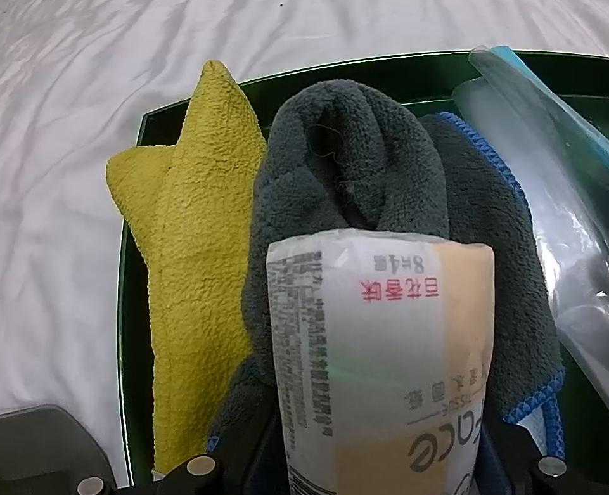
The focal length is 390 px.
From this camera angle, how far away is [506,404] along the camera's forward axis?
0.315ft

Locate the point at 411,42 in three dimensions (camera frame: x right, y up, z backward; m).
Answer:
(0.057, 0.123, -0.201)

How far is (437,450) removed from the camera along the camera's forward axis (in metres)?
0.069

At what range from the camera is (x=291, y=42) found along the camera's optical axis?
21.1cm

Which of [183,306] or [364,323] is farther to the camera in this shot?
[183,306]

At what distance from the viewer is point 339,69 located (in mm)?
165

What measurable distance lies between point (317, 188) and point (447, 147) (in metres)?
0.056

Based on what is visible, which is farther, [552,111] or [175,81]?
[175,81]

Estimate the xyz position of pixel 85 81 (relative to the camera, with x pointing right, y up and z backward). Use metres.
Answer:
(-0.160, 0.120, -0.229)

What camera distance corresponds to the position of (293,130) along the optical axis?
12.2 centimetres

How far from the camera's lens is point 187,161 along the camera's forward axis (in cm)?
13.3

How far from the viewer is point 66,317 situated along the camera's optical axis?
148 millimetres

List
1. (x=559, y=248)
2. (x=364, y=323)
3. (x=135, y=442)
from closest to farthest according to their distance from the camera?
(x=364, y=323) < (x=135, y=442) < (x=559, y=248)

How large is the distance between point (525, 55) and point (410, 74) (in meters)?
0.063

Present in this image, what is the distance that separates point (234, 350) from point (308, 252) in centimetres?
5.6

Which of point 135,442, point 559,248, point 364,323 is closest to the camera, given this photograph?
point 364,323

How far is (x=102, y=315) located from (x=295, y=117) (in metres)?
0.109

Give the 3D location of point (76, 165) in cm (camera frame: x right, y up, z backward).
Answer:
(-12.8, 4.8, -18.8)

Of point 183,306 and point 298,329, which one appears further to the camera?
point 183,306

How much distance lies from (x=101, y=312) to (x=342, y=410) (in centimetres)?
12.2

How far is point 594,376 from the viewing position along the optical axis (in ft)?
0.350

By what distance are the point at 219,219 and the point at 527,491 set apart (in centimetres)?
11.6

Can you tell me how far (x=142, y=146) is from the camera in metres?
0.157
